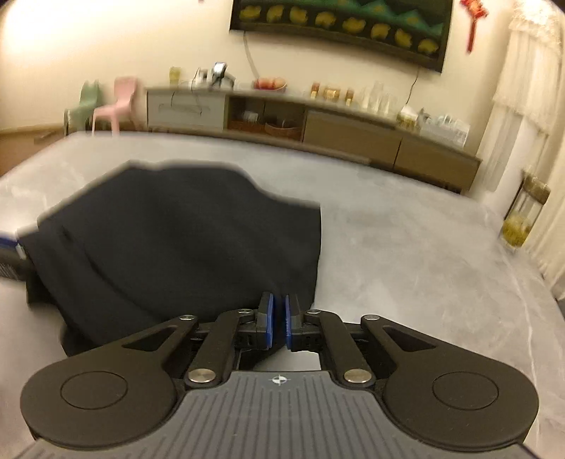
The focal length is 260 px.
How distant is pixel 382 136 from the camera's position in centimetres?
142.2

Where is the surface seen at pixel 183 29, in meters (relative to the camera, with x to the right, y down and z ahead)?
(-0.771, -1.616, 1.476)

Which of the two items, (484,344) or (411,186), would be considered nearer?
(484,344)

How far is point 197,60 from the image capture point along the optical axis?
164.1 centimetres

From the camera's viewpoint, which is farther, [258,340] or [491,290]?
[491,290]

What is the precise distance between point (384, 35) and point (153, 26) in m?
1.783

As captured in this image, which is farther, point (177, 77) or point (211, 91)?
point (177, 77)

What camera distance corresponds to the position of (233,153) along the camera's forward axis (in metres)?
0.550

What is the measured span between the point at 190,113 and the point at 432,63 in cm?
168.1

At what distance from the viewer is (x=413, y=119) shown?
1503 mm

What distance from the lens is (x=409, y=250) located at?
371 millimetres

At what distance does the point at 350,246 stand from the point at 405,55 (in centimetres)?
166.9

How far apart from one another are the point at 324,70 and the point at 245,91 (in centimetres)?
58.0

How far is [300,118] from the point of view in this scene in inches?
66.28

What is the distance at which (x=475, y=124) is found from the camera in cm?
148.3

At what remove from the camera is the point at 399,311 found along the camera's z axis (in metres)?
0.275

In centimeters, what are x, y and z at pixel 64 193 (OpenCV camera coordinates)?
(-38.4, -7.7, 34.6)
